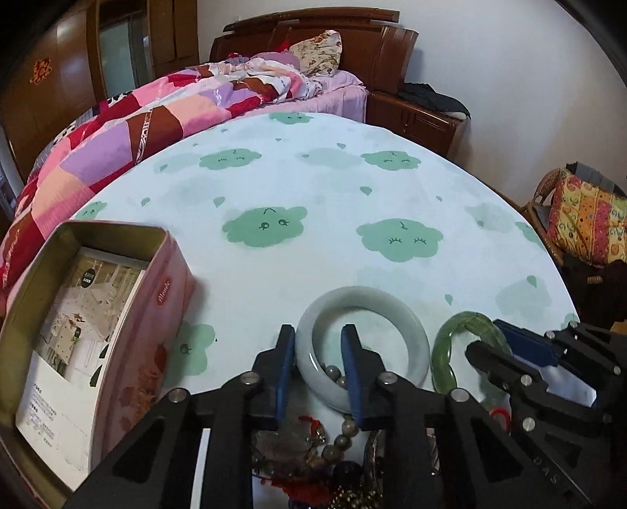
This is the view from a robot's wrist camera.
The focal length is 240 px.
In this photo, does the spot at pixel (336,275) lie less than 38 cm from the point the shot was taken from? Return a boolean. true
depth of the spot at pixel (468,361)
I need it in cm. It's roughly 12.1 cm from the lens.
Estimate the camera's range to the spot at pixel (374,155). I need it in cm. Estimated at 24.7 cm.
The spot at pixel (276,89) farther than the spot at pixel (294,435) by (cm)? by 70.9 cm
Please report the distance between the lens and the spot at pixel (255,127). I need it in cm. Estimated at 27.8 cm.
